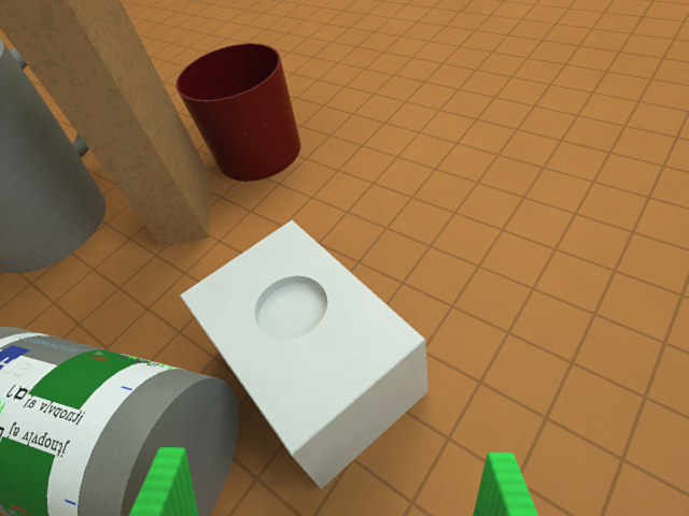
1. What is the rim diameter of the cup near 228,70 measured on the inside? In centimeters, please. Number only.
6
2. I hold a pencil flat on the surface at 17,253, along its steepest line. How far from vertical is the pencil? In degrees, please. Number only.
6
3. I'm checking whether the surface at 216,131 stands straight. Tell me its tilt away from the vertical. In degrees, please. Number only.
2
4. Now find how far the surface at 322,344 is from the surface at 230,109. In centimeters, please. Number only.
15
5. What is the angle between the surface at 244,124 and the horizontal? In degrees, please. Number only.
88
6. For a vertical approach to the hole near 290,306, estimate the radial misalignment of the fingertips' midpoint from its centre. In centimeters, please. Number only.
7
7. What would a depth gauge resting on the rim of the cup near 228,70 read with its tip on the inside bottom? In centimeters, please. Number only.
6
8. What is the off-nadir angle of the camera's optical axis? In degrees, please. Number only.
40
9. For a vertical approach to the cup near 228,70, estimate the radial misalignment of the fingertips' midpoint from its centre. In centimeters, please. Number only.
23
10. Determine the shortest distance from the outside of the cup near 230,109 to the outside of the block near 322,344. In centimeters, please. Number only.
9
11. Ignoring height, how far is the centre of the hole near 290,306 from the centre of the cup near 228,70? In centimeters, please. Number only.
16
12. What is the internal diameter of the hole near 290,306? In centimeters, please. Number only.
3
